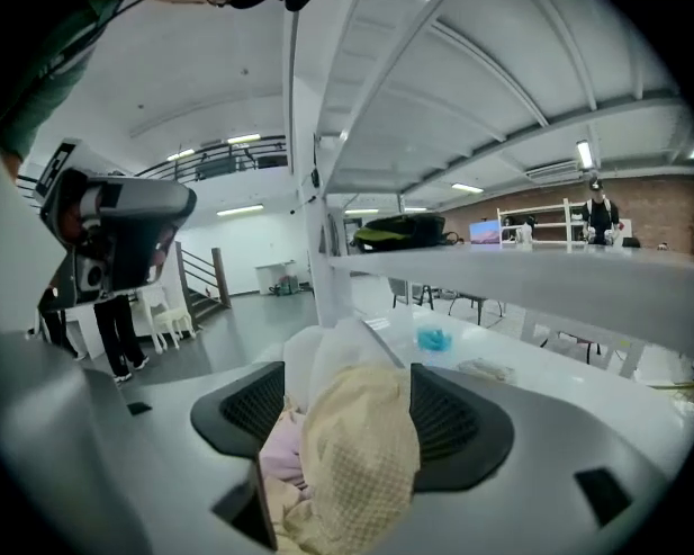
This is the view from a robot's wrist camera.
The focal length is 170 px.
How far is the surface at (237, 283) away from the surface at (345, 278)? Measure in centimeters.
429.6 centimeters
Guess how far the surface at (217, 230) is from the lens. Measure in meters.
3.871 meters
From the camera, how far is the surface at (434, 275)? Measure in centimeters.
22.3 centimeters
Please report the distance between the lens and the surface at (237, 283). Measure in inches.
165.2 inches
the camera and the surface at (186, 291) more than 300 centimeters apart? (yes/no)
no
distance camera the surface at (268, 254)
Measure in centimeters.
433.9 centimeters
